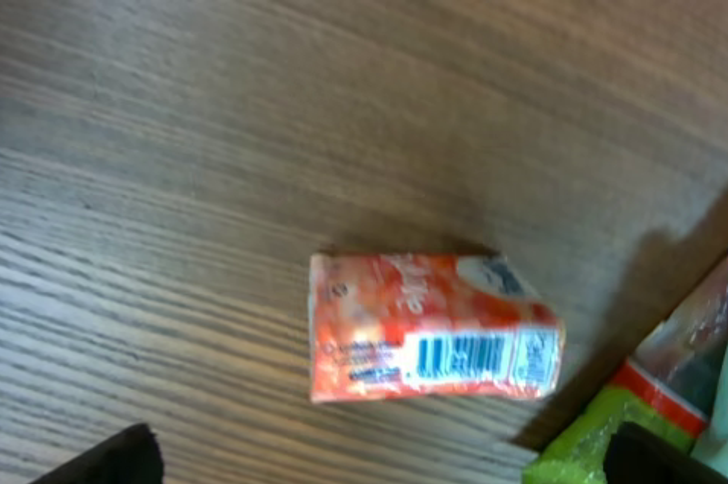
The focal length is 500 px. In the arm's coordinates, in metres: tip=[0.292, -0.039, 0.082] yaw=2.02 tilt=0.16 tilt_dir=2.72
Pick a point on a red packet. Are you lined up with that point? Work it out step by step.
Red packet: at (434, 326)
Where the gripper would land: (364, 352)
Gap right in the image ~ 0.019 m
Gap up in the image ~ 0.007 m
Image right, in the arm's axes = (cos(yaw), sin(yaw)) = (cos(2.02), sin(2.02)) = (-0.434, 0.901)
Image up, in the arm's axes = (-sin(yaw), cos(yaw)) = (-0.901, -0.434)
Move = gap right * image right + gap up * image up = 0.019 * (-0.434, 0.901) + 0.007 * (-0.901, -0.434) = (-0.015, 0.014) m
New position = tip + move = (0.292, -0.039) + (-0.015, 0.014) = (0.277, -0.025) m
Length of the move = sqrt((-0.015)**2 + 0.014**2) = 0.021 m
Lined up (within 0.02 m)? 0.021 >= 0.02, so no
